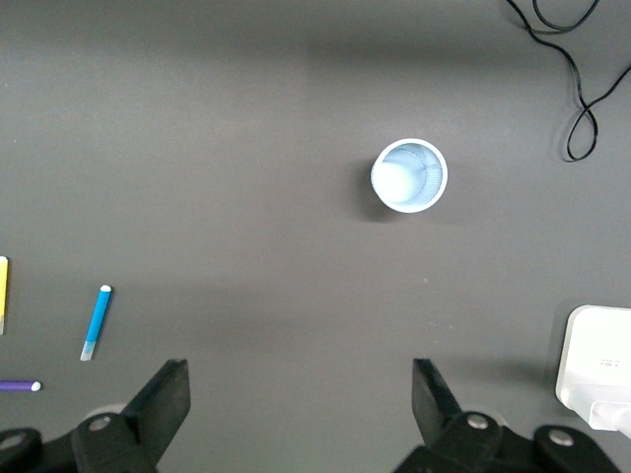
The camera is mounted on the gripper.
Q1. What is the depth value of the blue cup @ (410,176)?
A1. around 54.7cm

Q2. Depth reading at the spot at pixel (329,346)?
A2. around 60.5cm

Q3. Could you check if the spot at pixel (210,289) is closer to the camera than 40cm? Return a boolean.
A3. false

